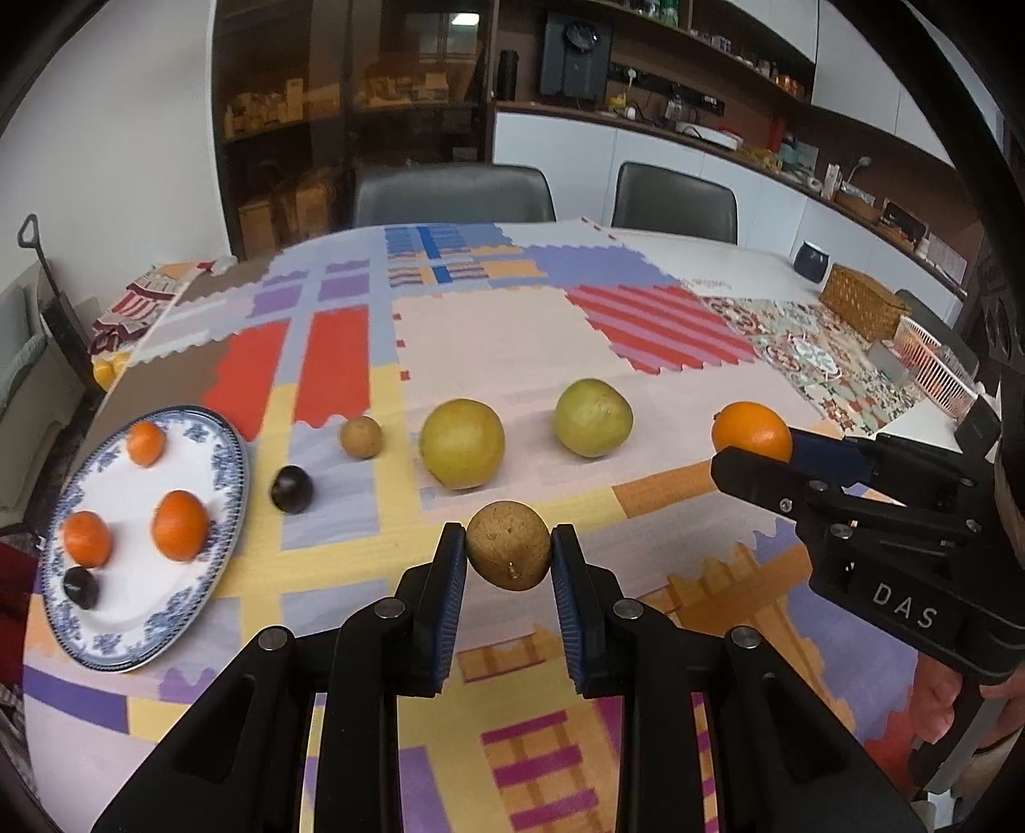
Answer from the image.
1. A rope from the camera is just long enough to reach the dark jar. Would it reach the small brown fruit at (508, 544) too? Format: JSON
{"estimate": "yes"}
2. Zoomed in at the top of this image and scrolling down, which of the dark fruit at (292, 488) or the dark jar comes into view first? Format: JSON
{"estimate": "the dark jar"}
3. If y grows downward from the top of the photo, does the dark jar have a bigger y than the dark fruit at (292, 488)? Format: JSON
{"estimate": "no"}
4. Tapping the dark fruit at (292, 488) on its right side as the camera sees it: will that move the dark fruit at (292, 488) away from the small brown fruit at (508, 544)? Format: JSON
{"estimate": "yes"}
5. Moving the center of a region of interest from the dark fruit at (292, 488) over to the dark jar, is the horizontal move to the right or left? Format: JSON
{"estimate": "right"}
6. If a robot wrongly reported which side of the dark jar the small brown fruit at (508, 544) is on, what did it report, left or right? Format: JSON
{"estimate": "right"}
